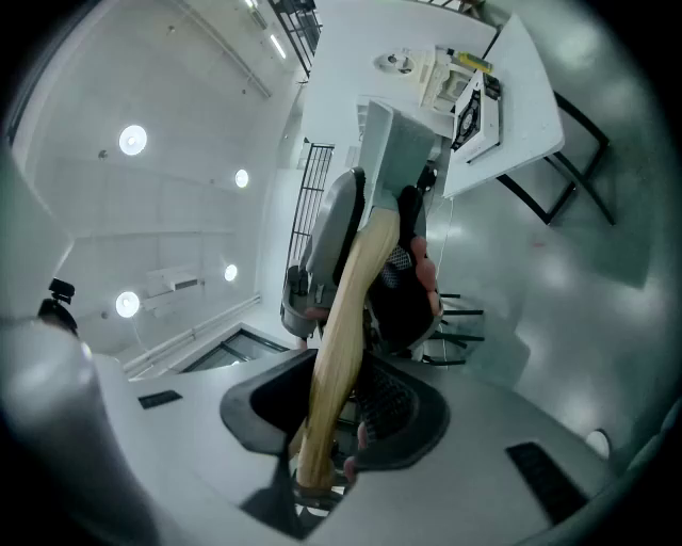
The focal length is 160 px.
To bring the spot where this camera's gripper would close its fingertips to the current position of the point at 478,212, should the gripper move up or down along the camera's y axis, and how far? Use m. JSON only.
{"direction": "up", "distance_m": 0.727}

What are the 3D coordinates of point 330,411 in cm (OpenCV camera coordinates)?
(-0.5, 7.6, 7.3)

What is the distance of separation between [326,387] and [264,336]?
5663 millimetres

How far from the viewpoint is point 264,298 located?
5.689 m

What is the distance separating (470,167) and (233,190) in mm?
5343

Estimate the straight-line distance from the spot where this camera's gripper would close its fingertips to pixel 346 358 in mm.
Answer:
32

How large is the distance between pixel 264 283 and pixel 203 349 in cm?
295.1

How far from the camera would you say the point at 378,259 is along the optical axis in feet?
0.294

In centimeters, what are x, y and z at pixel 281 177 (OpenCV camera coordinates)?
(-190.5, -310.3, 467.4)

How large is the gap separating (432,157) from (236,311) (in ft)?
23.028

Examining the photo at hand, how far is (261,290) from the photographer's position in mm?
5650

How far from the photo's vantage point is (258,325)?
191.70 inches

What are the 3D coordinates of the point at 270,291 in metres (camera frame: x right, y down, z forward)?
(-2.552, 0.706, 5.594)

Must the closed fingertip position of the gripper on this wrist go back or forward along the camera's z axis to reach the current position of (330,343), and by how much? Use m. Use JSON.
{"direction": "back", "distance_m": 0.028}

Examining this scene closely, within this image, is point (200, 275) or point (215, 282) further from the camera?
point (215, 282)

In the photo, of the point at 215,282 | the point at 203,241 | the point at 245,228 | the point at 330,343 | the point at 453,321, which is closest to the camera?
the point at 330,343

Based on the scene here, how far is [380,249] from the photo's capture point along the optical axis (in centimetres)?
9.0

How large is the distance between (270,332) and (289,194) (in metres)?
4.469

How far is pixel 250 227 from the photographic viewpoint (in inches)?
193.16

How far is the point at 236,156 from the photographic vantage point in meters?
3.548

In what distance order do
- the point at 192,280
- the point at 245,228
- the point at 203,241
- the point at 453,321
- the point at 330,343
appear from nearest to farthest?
1. the point at 330,343
2. the point at 453,321
3. the point at 192,280
4. the point at 203,241
5. the point at 245,228

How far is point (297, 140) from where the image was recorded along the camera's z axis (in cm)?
438.9

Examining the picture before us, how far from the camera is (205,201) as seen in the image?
126.63 inches

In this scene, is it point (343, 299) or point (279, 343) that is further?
point (279, 343)

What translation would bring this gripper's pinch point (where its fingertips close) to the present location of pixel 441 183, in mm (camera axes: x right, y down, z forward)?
(1878, -1683, 2362)

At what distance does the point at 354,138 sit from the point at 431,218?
2864 mm

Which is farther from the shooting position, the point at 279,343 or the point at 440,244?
the point at 279,343
